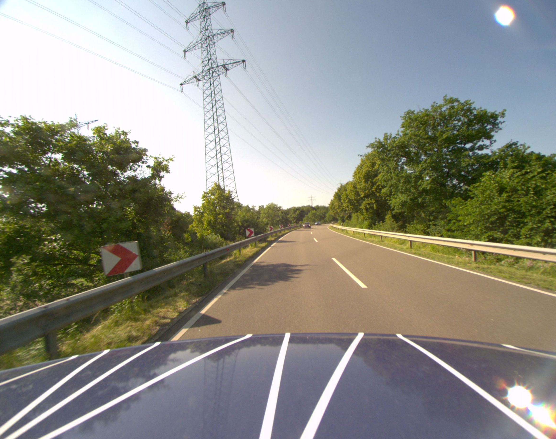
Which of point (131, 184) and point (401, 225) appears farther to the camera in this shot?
point (401, 225)

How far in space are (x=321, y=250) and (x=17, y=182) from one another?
11.7 meters

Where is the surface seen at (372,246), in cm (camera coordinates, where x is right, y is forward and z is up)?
(596, 1333, -171)

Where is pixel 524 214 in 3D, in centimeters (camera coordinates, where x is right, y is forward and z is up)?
(959, 798, 17)

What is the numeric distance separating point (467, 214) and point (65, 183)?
15875 millimetres

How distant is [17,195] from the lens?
18.6ft

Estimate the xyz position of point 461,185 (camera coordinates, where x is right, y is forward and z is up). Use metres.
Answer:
(11.08, 12.56, 2.01)

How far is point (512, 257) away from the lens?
5.36 m

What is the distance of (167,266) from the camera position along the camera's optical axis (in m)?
8.80

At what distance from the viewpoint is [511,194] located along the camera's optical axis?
8.57 m

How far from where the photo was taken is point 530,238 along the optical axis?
315 inches

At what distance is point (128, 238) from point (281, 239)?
45.7 feet

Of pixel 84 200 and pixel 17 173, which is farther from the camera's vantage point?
pixel 17 173

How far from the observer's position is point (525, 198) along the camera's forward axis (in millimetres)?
8421

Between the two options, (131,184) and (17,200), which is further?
(131,184)

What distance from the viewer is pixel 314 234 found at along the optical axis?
2655cm

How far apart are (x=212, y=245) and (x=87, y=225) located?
7.75 metres

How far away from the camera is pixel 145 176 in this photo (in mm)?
8884

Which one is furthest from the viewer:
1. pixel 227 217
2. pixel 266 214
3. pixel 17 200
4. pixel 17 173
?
pixel 266 214

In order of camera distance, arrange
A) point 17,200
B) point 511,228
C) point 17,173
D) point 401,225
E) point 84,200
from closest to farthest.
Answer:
point 17,200
point 84,200
point 17,173
point 511,228
point 401,225

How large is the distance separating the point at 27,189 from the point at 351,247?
13.3 metres

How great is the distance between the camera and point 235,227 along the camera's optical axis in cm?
2176

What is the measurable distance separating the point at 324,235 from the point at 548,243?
17.5 metres
